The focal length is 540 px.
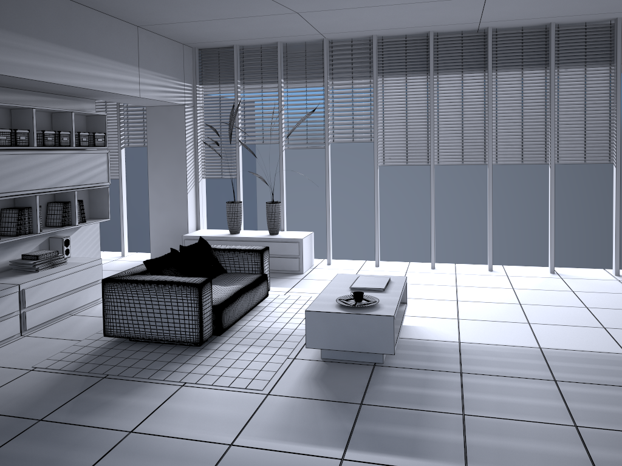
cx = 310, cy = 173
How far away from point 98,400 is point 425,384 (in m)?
2.11

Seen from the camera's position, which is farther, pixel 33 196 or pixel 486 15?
pixel 486 15

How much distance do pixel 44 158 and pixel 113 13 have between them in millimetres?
1700

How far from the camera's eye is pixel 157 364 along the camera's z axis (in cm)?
395

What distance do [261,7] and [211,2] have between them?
1.76 feet

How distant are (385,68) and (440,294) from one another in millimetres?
3043

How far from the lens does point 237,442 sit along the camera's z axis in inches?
113

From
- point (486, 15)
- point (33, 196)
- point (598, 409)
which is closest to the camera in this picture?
point (598, 409)

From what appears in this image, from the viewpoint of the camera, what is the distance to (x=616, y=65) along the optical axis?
631cm

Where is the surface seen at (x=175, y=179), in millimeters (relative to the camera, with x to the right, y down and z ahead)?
(-1902, 81, 7500)

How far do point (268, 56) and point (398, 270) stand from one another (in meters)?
3.41

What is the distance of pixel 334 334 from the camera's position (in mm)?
3876

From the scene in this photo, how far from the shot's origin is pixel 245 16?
19.4ft

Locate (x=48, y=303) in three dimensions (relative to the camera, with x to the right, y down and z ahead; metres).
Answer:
(-2.41, 1.20, 4.92)

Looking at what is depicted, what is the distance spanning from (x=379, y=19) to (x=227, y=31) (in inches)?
74.7

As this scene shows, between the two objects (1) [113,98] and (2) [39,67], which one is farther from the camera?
(1) [113,98]

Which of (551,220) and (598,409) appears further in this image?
(551,220)

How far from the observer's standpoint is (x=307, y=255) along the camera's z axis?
22.8ft

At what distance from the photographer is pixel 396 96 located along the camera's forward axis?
23.3ft

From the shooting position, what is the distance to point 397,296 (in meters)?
4.26

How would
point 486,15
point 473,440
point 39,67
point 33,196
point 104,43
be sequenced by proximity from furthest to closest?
point 486,15 > point 104,43 > point 33,196 > point 39,67 > point 473,440

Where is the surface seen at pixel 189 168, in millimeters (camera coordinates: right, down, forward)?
(-1710, -72, 7519)

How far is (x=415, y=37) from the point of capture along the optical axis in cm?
698
